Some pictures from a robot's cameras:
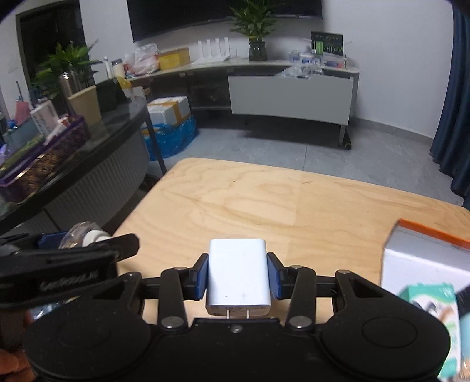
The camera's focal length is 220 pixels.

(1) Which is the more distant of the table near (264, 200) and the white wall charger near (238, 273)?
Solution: The table
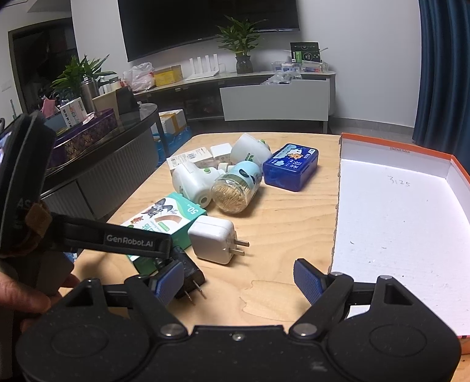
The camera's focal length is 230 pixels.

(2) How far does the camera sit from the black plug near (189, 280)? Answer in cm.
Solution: 19.1cm
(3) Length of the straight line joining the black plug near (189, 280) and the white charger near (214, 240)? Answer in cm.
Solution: 4.3cm
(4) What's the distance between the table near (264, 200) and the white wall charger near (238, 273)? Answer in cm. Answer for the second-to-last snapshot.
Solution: 18.2cm
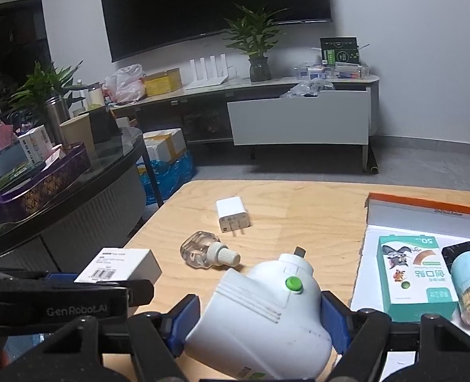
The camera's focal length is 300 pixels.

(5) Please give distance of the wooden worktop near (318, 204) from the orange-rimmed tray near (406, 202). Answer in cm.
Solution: 13.8cm
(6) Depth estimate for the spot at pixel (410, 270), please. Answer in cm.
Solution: 23.9cm
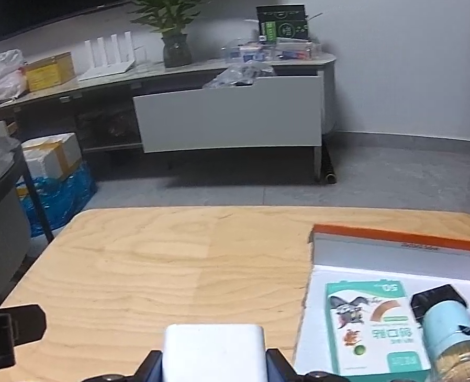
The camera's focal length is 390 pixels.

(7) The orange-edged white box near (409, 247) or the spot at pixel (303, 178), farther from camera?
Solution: The spot at pixel (303, 178)
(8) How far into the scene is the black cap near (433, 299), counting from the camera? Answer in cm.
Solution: 29.5cm
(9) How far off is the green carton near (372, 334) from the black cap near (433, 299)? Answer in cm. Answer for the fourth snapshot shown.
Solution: 8.0cm
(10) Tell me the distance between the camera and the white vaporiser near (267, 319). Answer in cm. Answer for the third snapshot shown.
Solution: 9.8cm
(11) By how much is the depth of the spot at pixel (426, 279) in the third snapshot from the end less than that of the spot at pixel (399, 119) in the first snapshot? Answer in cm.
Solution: 94.9cm
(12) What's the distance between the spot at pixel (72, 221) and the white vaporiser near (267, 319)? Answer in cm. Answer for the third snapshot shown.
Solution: 59.6cm
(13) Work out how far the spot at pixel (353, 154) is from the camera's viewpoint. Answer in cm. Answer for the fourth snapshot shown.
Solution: 159.9cm
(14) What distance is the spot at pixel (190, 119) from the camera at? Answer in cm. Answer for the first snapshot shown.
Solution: 118.8cm
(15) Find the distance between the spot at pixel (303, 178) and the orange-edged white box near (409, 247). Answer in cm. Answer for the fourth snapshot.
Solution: 109.6cm
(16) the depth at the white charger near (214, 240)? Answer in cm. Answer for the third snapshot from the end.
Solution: 20.2cm
